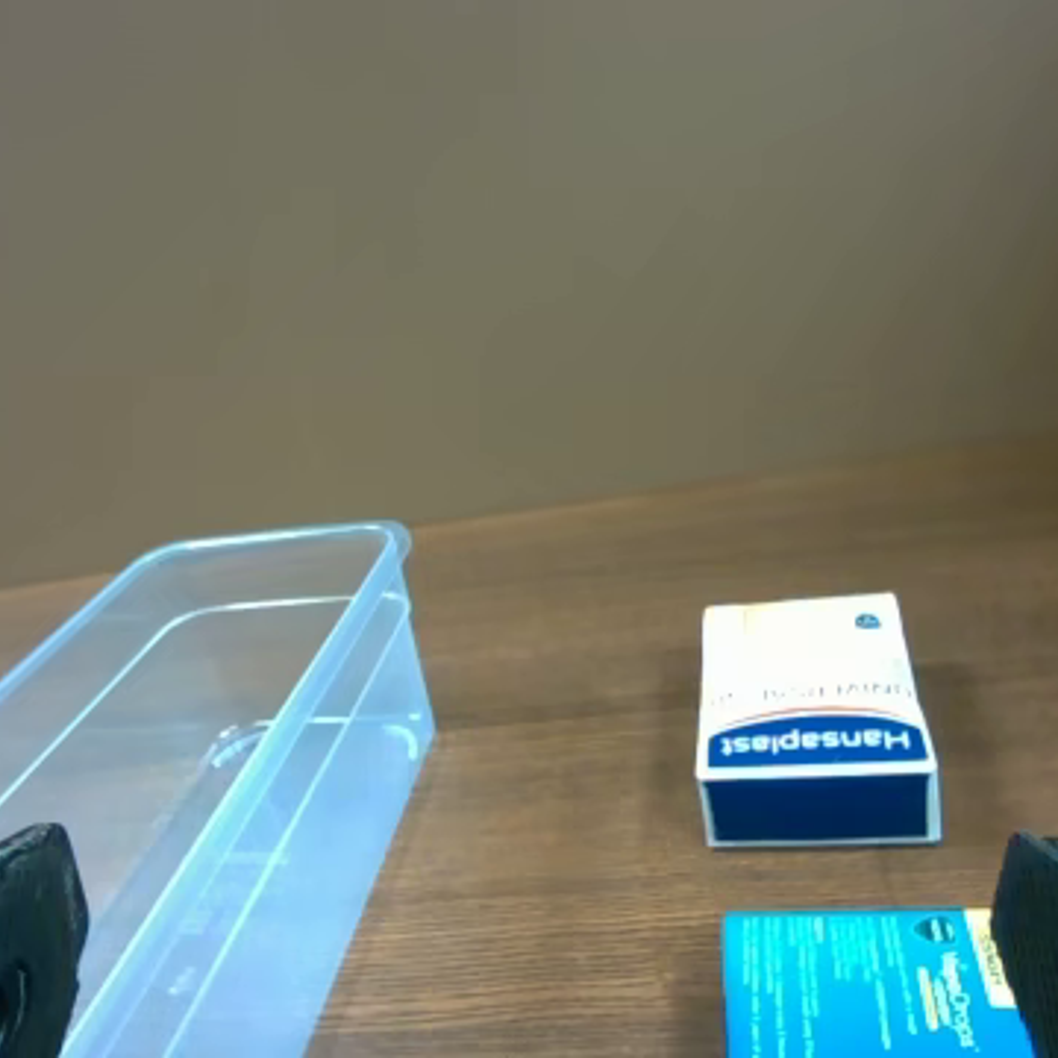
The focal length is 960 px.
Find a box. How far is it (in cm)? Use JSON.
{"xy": [818, 759], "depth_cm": 32.1}
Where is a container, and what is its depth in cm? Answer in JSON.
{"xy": [204, 730], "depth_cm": 44.3}
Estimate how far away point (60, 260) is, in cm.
57.2
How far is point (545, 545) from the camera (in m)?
0.585
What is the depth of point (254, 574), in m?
0.418
